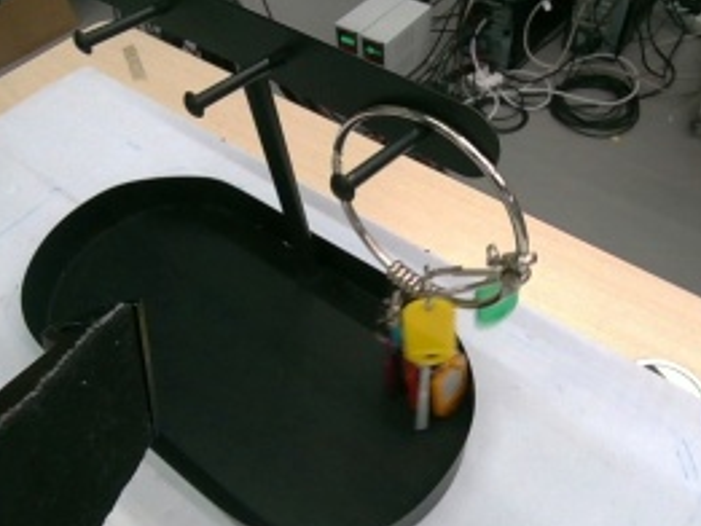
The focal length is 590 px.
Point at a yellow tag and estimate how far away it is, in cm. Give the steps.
Pixel: (428, 312)
Edges: (404, 332), (455, 332)
Size in the image = 455 - 404 = 51 px
True size ≈ 2.2 cm
Depth = focal length × true size / size in the image = 590 × 2.2 / 51 = 25.5 cm
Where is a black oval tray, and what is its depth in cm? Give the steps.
Pixel: (283, 417)
Edges: (159, 454), (350, 255)
Size in the image = √((350 - 159)² + (454 - 255)²) = 276 px
True size ≈ 15.6 cm
Depth = focal length × true size / size in the image = 590 × 15.6 / 276 = 33.3 cm
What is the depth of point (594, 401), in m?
0.320
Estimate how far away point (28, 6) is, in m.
1.722
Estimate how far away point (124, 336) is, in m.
0.082
